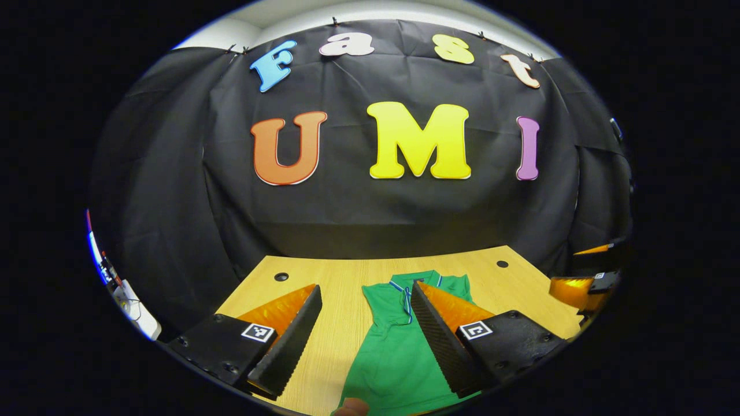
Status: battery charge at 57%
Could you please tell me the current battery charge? The battery charge is at 57%.
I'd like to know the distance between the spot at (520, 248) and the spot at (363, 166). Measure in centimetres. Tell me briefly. Roughly 80.9 cm.
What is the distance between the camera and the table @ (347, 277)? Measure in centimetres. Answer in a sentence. It's roughly 55.6 cm from the lens.
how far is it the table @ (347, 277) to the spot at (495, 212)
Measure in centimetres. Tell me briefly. Straight line: 59.8 cm.
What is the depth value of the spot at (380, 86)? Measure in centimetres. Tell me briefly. Looks like 48.7 cm.
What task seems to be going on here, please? Possibly handling or folding a garment
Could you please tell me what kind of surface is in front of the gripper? A light wooden tabletop
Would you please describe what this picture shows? A fisheye view shows black and orange gripper jaws over a green garment on a light wooden table, with colourful letters reading "Fast UMI" on a black curtain behind.
